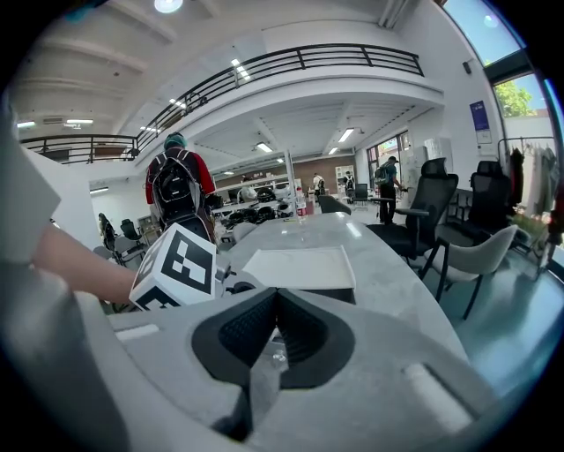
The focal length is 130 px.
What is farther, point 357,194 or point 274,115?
point 357,194

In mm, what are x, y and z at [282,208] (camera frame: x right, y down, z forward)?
(20, -253, 2362)

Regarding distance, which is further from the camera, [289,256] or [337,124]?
[337,124]

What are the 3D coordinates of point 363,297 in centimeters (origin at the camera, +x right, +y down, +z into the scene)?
(18.1, 16.5, 24.4)

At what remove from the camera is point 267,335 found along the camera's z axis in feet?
0.281

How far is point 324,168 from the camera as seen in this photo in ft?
15.215

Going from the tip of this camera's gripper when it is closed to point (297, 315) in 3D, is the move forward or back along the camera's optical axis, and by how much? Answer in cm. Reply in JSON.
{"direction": "back", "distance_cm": 3.0}

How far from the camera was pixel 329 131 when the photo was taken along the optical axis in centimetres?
347.7

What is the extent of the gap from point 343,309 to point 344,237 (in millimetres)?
536

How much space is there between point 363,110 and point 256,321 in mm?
4031

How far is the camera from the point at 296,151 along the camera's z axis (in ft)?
14.594

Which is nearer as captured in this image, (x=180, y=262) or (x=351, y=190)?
(x=180, y=262)

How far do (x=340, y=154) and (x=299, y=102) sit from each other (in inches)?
130.12

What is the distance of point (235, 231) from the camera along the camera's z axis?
79.3cm

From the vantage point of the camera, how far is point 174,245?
113mm

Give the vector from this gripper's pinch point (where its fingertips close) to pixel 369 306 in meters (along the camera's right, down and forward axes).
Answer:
(0.189, 0.119, 0.111)

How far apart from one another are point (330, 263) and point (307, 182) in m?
5.042

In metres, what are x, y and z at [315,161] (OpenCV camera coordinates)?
(1.260, -2.308, 4.632)

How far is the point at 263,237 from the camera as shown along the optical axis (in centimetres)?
72.9

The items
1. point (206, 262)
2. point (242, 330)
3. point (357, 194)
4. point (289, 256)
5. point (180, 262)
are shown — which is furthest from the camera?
point (357, 194)

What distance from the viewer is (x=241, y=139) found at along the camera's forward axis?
10.622ft

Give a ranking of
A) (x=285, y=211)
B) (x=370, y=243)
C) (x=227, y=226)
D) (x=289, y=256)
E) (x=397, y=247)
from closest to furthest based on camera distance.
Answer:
(x=289, y=256) → (x=370, y=243) → (x=397, y=247) → (x=285, y=211) → (x=227, y=226)

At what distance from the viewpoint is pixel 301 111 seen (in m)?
2.401

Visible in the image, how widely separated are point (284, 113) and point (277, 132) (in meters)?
0.937

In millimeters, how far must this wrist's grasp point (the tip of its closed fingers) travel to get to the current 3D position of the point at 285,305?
23

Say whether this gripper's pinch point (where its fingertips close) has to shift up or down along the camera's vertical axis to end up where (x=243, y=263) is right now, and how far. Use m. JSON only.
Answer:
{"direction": "down", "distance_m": 0.103}

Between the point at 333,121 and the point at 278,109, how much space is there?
187.6 cm
